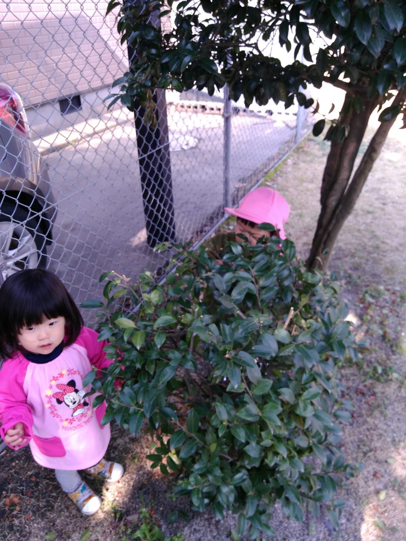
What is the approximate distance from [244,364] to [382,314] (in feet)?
7.15

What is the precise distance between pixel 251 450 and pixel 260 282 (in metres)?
0.53

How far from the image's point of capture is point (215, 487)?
55.5 inches

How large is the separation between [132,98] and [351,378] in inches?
75.3

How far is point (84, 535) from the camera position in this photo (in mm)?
1723

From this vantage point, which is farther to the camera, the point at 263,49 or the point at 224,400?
the point at 263,49

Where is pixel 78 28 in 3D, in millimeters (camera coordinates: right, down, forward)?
(-1920, -3714, 6578)

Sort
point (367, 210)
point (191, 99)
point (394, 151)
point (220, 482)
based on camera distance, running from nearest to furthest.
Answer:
point (220, 482), point (367, 210), point (394, 151), point (191, 99)

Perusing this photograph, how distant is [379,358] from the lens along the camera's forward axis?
2.62 meters

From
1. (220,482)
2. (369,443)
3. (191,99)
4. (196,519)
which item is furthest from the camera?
(191,99)

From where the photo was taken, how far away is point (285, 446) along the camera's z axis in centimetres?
137

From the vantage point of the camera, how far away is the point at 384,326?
289 cm

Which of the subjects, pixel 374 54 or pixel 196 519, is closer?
pixel 374 54

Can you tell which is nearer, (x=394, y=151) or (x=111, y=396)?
(x=111, y=396)

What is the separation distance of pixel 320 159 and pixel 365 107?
3912 millimetres

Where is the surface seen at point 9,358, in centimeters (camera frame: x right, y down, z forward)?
(-65, 30, 145)

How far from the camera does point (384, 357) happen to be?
8.63ft

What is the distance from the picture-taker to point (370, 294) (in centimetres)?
318

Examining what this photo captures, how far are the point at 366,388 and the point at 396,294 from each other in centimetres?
103

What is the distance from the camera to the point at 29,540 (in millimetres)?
1703

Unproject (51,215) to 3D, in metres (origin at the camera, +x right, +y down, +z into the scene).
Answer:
(-1.07, -0.39, 3.02)

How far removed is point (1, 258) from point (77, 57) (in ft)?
18.6

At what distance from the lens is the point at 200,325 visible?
4.03 ft
